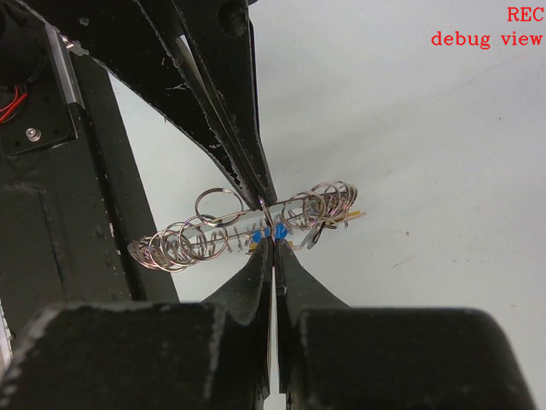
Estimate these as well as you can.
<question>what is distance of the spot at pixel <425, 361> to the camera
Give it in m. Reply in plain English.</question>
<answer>The spot at pixel <425, 361> sits about 0.031 m away.</answer>
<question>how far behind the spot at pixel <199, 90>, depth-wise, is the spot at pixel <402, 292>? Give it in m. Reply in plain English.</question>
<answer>It's 0.245 m farther away.</answer>
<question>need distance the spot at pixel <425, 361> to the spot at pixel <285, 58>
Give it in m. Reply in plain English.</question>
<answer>My estimate is 0.416 m.</answer>
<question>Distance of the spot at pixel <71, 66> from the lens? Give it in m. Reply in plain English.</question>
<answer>Roughly 0.387 m from the viewpoint.</answer>
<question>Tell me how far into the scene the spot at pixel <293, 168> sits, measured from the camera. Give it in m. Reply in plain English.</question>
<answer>I'd say 0.372 m.</answer>
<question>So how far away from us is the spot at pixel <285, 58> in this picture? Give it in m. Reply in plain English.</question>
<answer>The depth is 0.399 m.</answer>
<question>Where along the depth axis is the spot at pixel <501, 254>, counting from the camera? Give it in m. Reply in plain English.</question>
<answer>The depth is 0.367 m.</answer>
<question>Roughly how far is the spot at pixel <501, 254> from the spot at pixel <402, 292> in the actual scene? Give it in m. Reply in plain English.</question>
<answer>0.123 m</answer>
